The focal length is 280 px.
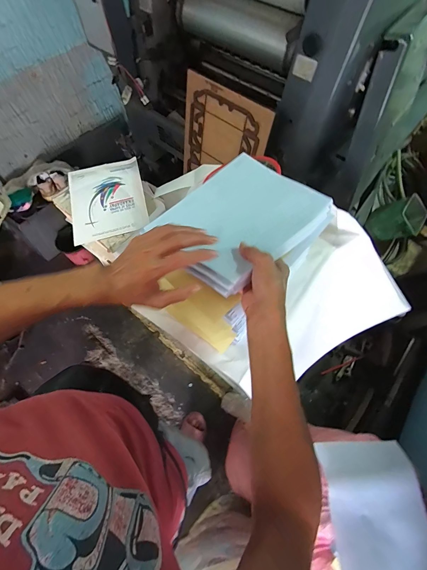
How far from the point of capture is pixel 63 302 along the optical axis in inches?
14.01

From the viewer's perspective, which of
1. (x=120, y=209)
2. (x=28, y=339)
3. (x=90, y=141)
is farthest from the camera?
(x=90, y=141)

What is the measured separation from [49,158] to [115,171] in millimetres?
1219

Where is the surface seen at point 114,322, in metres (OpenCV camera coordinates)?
(-0.594, 0.221, 1.657)

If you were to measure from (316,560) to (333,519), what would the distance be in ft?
0.275

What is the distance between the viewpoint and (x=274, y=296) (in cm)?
35.8

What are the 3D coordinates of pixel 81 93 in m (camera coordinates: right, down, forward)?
(-0.829, -1.205, 1.742)

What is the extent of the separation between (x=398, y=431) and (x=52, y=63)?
2457mm

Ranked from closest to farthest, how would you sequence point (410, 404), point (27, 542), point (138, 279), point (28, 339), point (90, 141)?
point (27, 542) → point (138, 279) → point (410, 404) → point (28, 339) → point (90, 141)

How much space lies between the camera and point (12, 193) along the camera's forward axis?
156.2 cm

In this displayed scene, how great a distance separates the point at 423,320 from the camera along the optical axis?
1329 millimetres

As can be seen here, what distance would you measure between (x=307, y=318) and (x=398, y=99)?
3.089ft

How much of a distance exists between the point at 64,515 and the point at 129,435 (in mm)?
187

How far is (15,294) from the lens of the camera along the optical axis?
1.118 ft

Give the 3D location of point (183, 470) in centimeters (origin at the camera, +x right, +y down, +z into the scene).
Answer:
(-5.5, 34.1, 51.0)

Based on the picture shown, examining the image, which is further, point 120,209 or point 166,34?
point 166,34

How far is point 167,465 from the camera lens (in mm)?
460

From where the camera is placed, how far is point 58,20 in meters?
1.403

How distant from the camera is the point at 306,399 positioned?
1315 millimetres

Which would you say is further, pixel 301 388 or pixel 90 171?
pixel 301 388

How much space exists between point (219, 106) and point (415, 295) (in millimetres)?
1199

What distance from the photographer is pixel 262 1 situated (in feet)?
3.348

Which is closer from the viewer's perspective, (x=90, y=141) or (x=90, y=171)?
(x=90, y=171)
